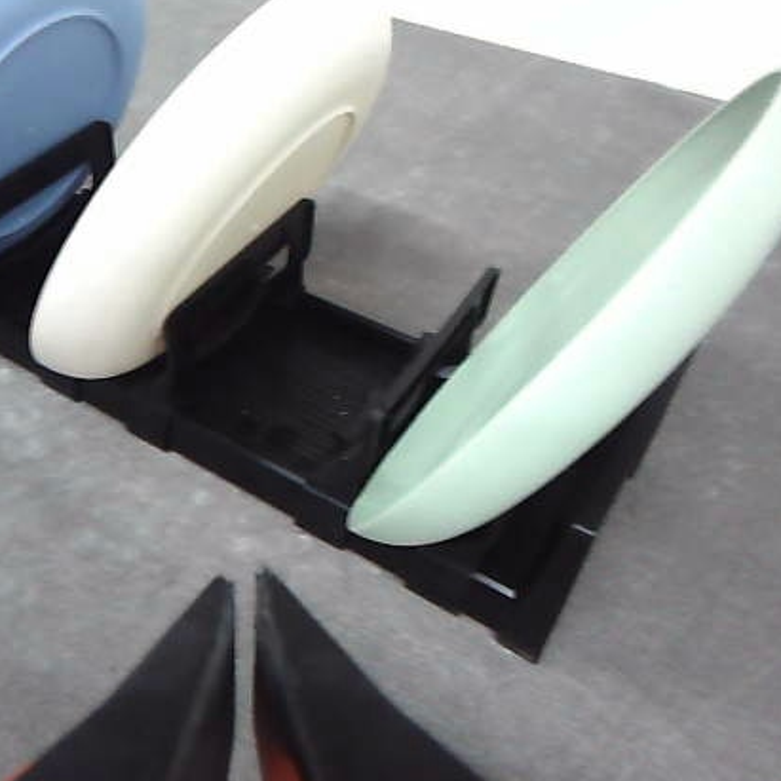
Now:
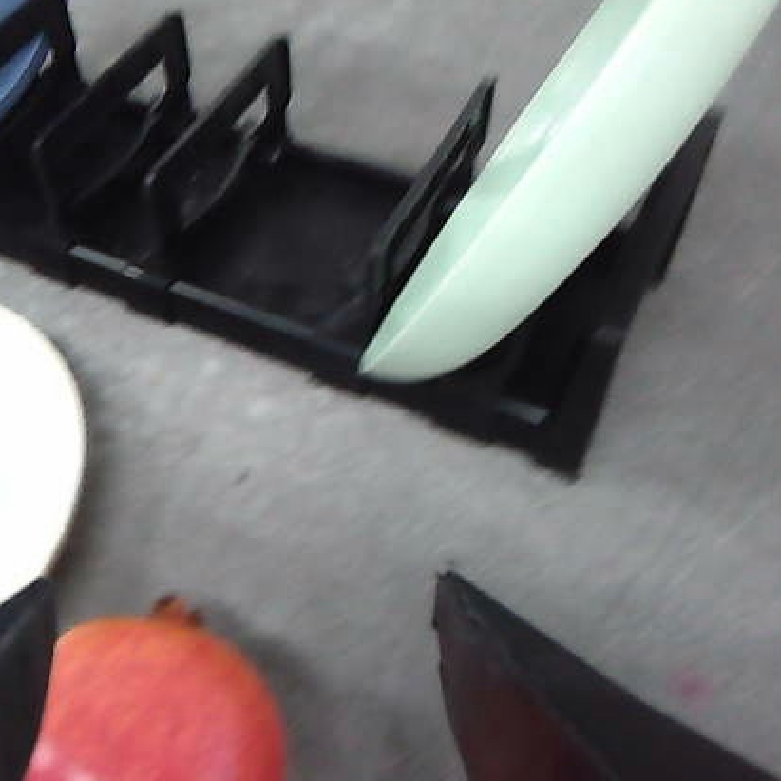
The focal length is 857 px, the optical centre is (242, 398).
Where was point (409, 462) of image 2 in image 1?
[380, 620]
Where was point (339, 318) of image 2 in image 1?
[331, 470]
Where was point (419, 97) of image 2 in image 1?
[422, 265]
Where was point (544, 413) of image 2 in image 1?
[514, 593]
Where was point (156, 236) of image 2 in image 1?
[169, 369]
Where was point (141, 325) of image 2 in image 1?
[137, 448]
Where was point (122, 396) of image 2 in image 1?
[109, 516]
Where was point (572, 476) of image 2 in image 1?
[535, 657]
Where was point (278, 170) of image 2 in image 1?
[285, 315]
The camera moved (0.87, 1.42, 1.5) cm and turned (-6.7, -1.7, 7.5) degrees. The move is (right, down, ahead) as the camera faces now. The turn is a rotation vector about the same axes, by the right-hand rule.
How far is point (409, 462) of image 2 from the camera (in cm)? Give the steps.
Match in image 1: (380, 620)
Lens distortion: small
Without the rotation = (380, 620) rotated by (6.7, 1.7, -7.5) degrees = (424, 496)
Parallax in y = 496 - 462 = 34 px
Pixels from centre = 496 - 398 = 98 px
Depth = (focal length * move down - pixels from centre * move ahead) / parallax = (857 * 1.42 - 98 * 1.5) / 34 = (1216.94 - 147) / 34 = 1069.94 / 34 = 31.5 cm
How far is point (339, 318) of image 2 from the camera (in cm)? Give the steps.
Match in image 1: (331, 470)
Lens distortion: small
Without the rotation = (331, 470) rotated by (6.7, 1.7, -7.5) degrees = (359, 356)
Parallax in y = 356 - 318 = 38 px
Pixels from centre = 356 - 398 = -42 px
Depth = (focal length * move down - pixels from centre * move ahead) / parallax = (857 * 1.42 - (-42) * 1.5) / 38 = (1216.94 - (-63)) / 38 = 1279.94 / 38 = 33.7 cm
